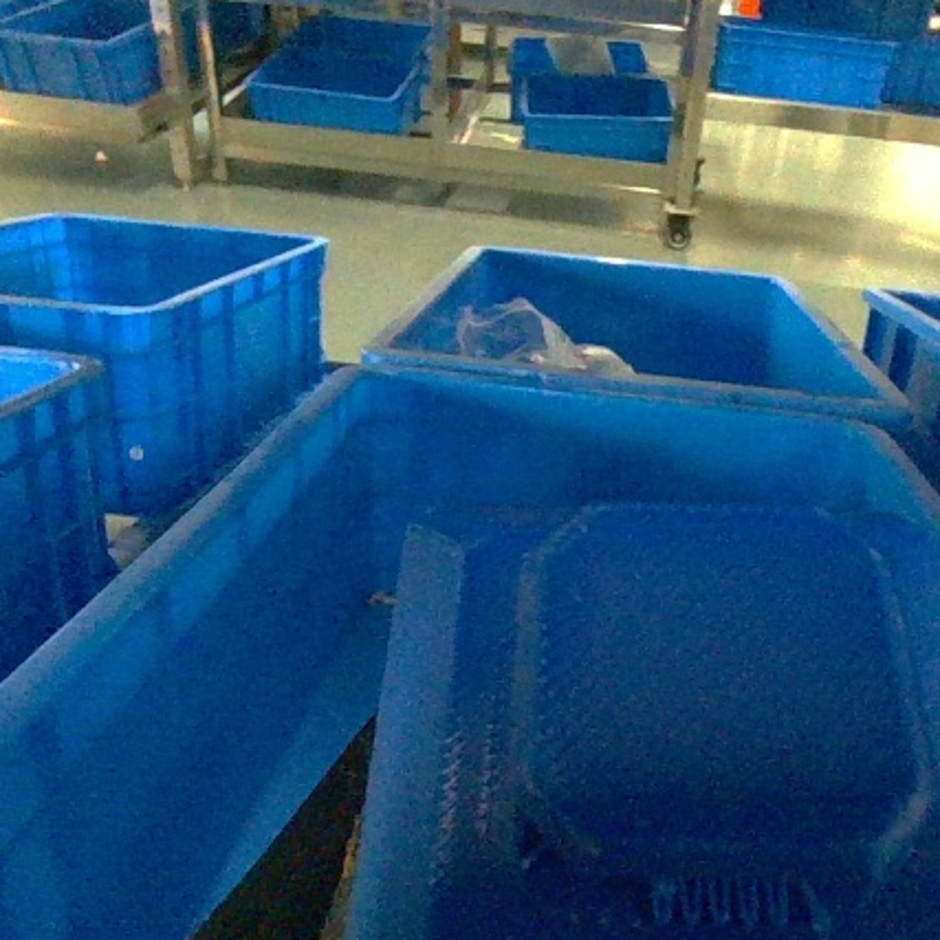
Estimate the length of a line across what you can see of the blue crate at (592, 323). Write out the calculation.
Physical size ≈ 34.6 cm
Endpoints: (416, 301), (864, 357)
Size in the image = √((864 - 416)² + (357 - 301)²) = 451 px
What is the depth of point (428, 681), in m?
0.068
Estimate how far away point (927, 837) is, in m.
0.063
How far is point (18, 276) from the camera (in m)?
0.912
